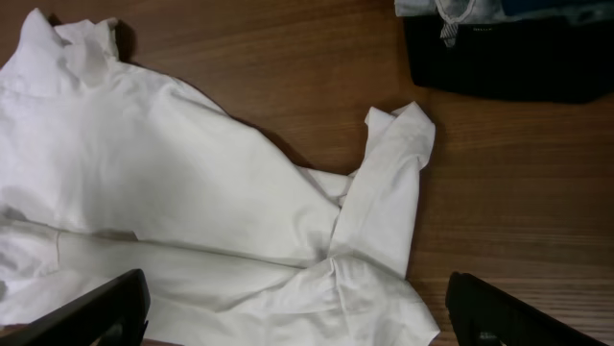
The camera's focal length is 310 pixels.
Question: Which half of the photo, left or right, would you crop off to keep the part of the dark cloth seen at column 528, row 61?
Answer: left

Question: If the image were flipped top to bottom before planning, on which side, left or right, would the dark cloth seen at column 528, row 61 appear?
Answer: right

